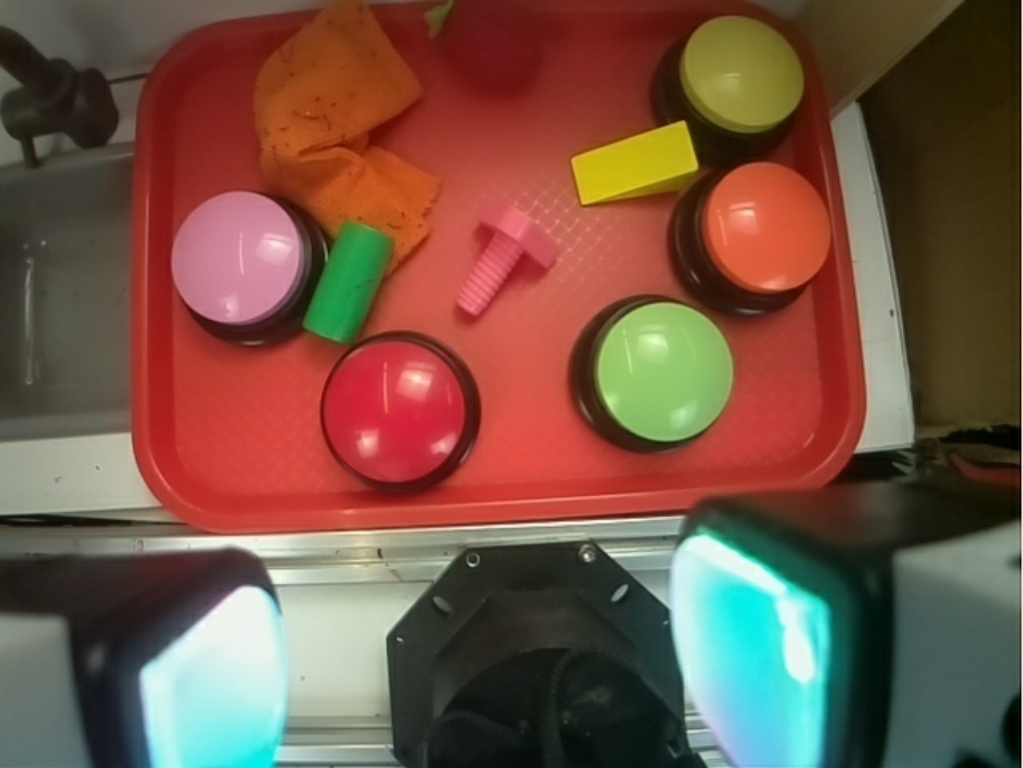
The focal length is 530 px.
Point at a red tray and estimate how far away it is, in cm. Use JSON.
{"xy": [481, 495], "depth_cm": 28.9}
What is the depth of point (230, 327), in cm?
27.4
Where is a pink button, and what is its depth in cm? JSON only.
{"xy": [242, 258], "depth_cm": 26.7}
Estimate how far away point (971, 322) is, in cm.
27.4
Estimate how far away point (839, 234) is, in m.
0.292
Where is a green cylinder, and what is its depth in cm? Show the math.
Position in the image: (349, 280)
Edge pixels: (325, 338), (373, 227)
Apparent span = √((373 - 325)² + (338 - 227)²) = 121 px
Physical span ≈ 6.1 cm
Distance from the camera = focal length · physical span / apparent span = 530 · 6.1 / 121 = 26.7 cm
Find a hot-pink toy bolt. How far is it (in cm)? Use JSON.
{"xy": [504, 255], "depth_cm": 27.6}
